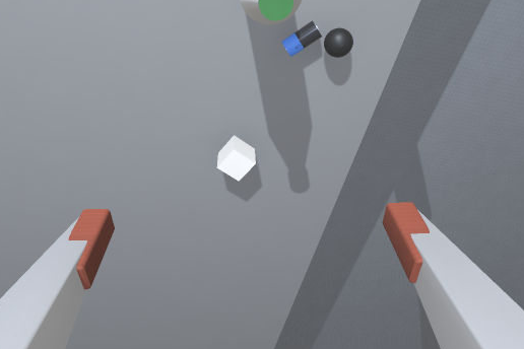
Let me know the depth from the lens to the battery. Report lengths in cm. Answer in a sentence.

Looking through the camera, the battery is about 50.0 cm away.

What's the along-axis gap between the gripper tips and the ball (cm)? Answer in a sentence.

Ignoring sideways offset, the ball is ahead of the fingertips along the gripper's axis by 41.7 cm.

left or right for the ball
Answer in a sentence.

To bring the tool in line with the ball, nudge it right.

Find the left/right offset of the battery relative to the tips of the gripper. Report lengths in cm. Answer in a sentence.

The left/right gap between the gripper fingers and the battery measures 8.0 cm right.

